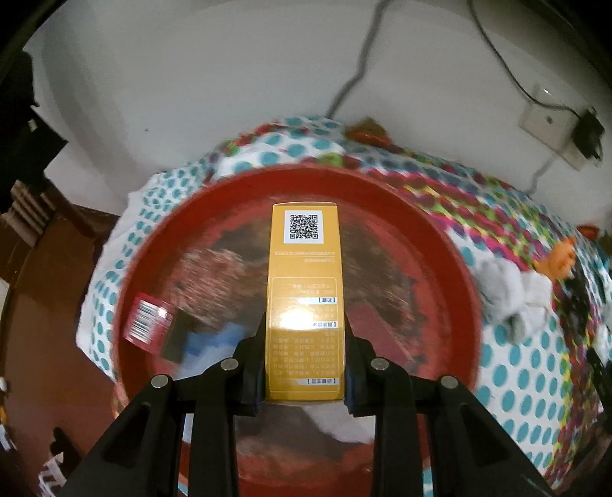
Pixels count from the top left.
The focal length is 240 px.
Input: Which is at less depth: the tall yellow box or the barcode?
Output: tall yellow box
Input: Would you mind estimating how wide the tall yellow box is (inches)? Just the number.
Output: 1.2
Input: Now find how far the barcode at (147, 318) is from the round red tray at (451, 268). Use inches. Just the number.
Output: 10.4
